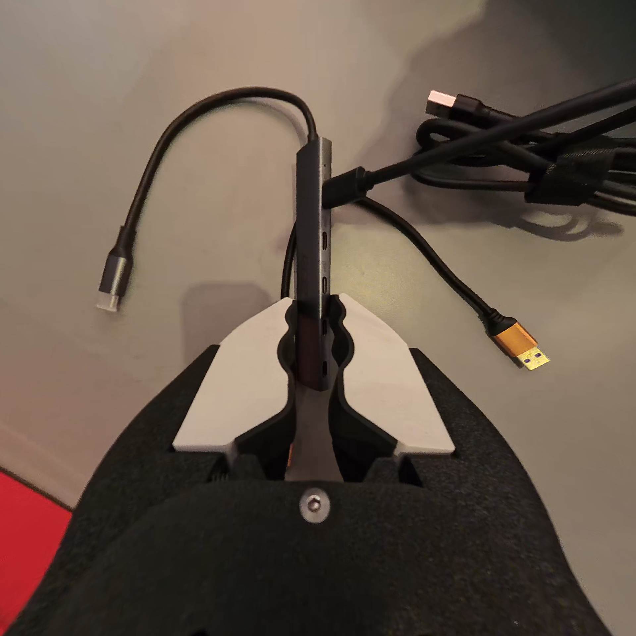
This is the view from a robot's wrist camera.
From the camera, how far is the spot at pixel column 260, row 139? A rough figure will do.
The depth is 6 inches.

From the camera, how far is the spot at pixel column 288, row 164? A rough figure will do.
The depth is 6 inches.

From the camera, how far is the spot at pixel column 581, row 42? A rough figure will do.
The depth is 6 inches.

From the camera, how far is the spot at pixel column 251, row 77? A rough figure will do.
The depth is 6 inches.

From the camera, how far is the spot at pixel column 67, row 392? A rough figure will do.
The depth is 6 inches.

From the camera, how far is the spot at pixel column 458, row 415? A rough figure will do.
The depth is 3 inches.

